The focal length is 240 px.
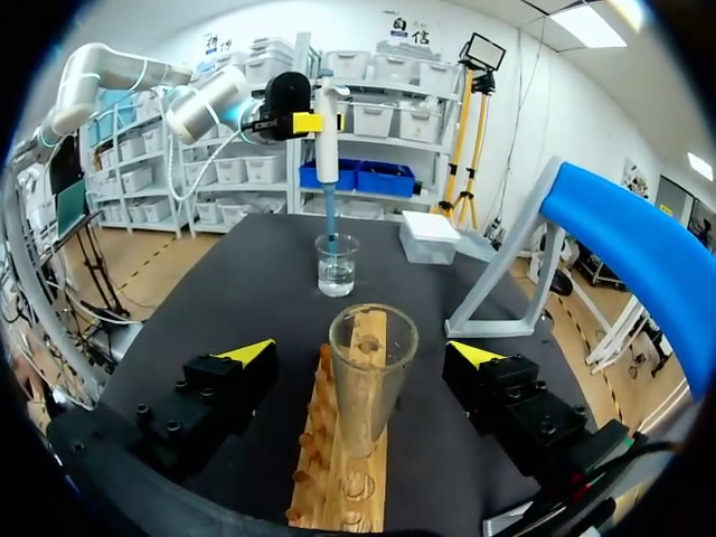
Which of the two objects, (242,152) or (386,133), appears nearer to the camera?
(386,133)

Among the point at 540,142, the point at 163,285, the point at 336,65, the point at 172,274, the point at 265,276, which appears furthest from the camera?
the point at 540,142

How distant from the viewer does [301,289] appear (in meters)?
0.379

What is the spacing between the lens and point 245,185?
67.81 inches

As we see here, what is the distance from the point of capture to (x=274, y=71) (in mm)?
1276

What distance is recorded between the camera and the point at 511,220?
7.529 ft

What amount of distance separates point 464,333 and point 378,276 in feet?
0.607

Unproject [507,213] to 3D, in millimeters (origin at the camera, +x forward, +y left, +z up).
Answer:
(2251, -1614, 540)

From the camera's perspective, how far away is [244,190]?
2.010 m

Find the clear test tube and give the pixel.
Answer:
(369, 375)

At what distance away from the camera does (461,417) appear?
20.6 cm

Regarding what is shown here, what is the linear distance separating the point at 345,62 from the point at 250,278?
1616mm

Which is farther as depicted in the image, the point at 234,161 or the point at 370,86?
the point at 234,161

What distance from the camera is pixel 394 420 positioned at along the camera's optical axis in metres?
0.207

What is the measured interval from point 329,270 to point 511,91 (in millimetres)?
2612

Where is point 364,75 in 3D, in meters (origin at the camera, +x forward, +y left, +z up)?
(1.290, -0.008, 1.313)

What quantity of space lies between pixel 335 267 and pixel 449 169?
59.90 inches

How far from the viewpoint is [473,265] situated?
48.7cm
